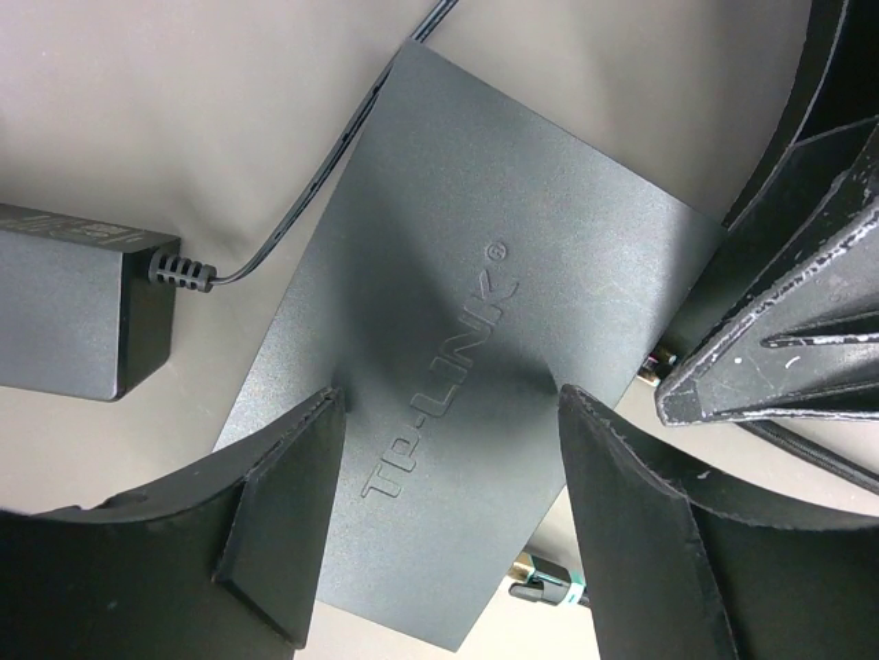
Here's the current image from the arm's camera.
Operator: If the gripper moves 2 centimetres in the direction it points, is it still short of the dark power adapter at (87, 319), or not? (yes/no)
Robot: no
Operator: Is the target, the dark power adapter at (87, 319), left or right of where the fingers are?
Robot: left
